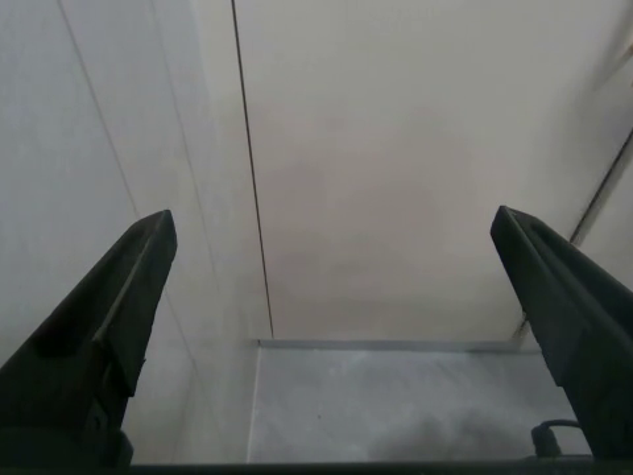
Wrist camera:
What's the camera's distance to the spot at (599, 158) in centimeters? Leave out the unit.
47.2
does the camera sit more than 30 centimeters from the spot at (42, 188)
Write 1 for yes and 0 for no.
0
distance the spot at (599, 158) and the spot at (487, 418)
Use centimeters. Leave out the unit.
48.6
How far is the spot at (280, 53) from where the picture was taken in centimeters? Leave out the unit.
39.1
